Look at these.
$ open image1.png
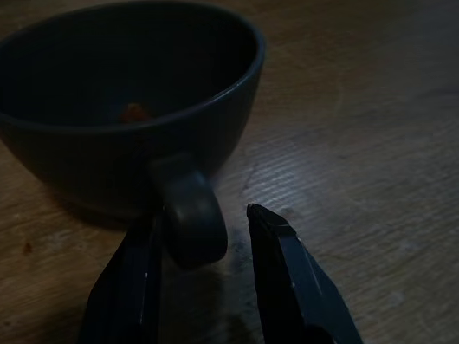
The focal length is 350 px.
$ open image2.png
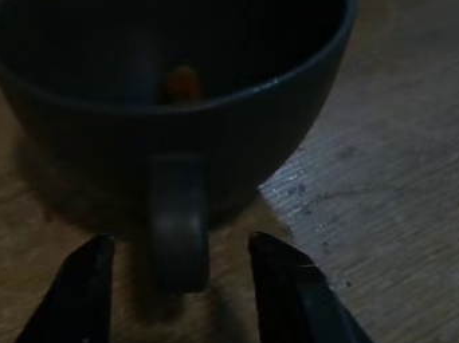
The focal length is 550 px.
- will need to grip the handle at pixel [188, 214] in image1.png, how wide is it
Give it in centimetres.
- 1.5 centimeters
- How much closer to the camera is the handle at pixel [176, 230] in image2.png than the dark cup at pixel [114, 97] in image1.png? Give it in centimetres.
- 7.1 centimeters
